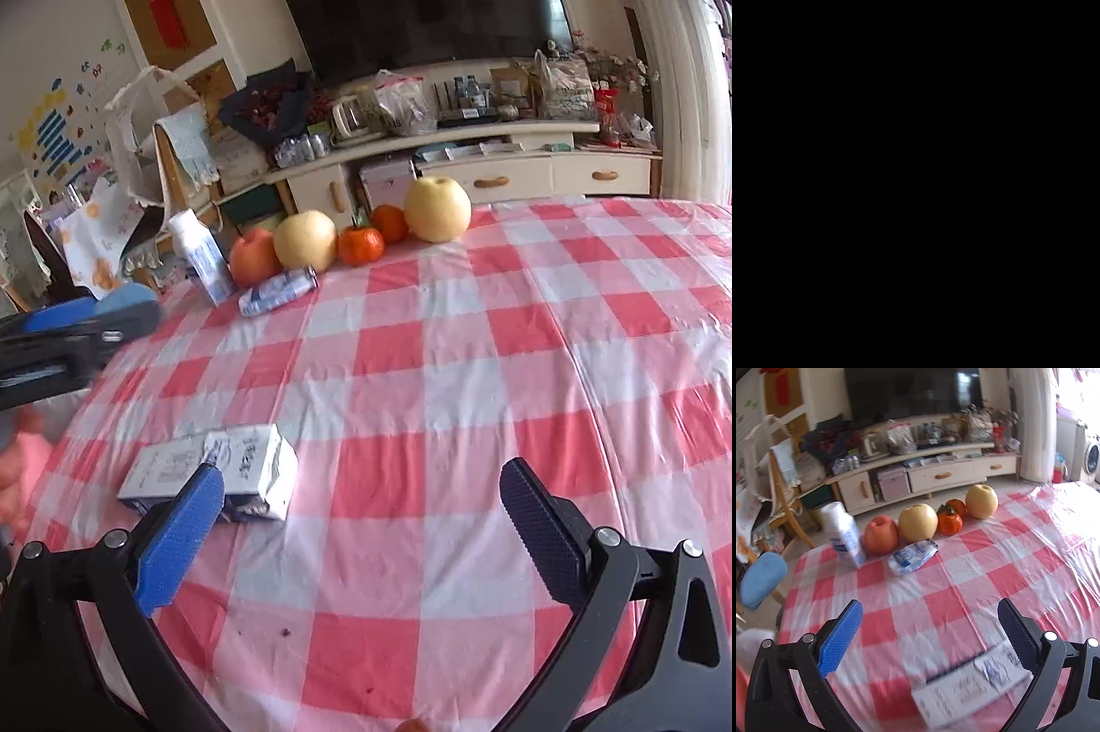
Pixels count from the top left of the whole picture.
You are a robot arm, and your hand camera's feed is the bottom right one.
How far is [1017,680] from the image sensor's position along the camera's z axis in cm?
13.2

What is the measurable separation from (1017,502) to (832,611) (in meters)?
0.522

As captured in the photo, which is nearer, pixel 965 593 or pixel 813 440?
pixel 965 593

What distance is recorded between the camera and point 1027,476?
55.47 inches

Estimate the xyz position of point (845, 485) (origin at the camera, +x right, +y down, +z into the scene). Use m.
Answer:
(-0.569, -0.499, 1.181)

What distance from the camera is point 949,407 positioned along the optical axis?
1.148 m

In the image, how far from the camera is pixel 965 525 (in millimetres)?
379

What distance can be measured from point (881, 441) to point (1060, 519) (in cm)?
131.5

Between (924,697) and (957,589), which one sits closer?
(924,697)

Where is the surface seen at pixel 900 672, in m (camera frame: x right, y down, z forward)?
(-0.026, 0.156, 0.181)

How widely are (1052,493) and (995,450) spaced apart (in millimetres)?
1148

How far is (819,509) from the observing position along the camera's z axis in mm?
1268

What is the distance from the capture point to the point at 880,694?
0.519ft

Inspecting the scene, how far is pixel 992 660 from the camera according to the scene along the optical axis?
0.145 metres

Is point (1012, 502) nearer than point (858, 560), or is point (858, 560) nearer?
point (858, 560)

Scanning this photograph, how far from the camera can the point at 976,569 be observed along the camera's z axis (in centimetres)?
28.3

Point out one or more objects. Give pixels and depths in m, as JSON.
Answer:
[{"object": "white bottle", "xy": [843, 533], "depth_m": 0.282}, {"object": "checked tablecloth", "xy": [958, 586], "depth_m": 0.265}, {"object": "milk carton", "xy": [969, 687], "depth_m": 0.128}]

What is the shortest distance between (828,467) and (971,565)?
4.450 ft
